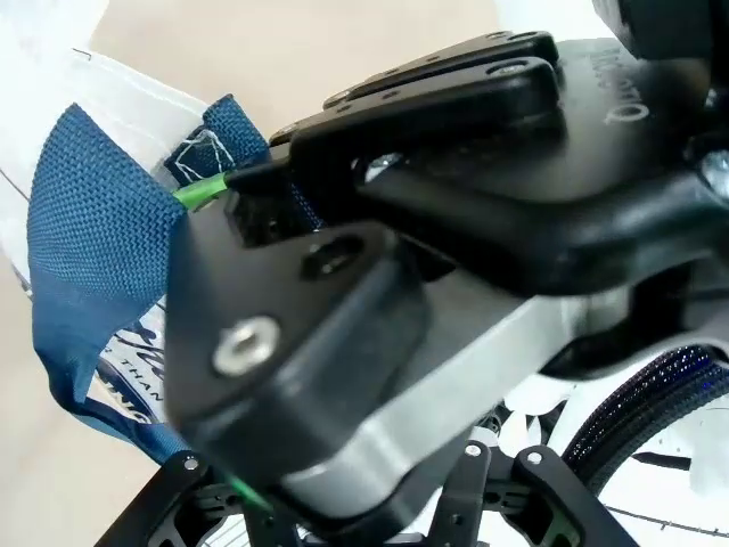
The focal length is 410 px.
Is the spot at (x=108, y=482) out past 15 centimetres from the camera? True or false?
true
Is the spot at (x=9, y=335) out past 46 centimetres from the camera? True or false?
false
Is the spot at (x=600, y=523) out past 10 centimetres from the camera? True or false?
false
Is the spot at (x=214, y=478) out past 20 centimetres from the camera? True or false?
false
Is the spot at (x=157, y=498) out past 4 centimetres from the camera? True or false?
true
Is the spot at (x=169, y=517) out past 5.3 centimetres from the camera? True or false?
true
